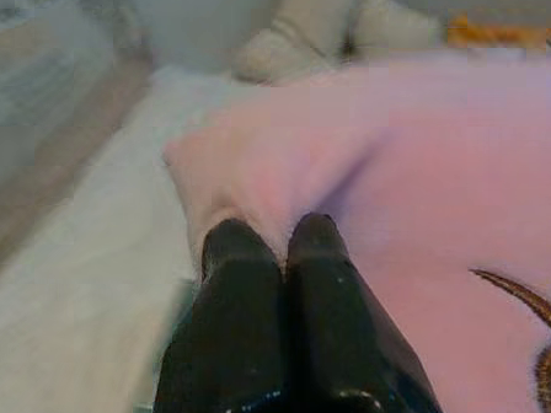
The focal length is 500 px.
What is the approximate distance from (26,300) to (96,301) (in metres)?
0.078

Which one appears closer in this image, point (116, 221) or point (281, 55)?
point (116, 221)

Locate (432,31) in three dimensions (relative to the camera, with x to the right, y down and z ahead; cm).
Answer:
(35.2, -39.4, 114.8)

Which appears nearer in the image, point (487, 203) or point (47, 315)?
point (487, 203)

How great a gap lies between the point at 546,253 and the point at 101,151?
820mm

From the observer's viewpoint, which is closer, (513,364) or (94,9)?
(513,364)

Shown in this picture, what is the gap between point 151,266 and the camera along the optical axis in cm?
55.3

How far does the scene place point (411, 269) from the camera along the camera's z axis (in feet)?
0.373

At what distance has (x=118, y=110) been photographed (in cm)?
99.6

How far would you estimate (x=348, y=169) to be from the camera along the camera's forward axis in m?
0.116

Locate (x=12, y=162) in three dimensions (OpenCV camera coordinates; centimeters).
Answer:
(-37.3, -6.1, 68.9)

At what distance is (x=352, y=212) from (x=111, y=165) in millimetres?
747

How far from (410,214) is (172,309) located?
395 millimetres

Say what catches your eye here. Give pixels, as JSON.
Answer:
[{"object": "cream plush toy", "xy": [329, 3]}]

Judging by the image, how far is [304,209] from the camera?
0.100 meters

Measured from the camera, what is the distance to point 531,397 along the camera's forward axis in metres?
0.094

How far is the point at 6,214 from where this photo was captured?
2.084 ft

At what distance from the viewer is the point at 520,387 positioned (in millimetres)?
93
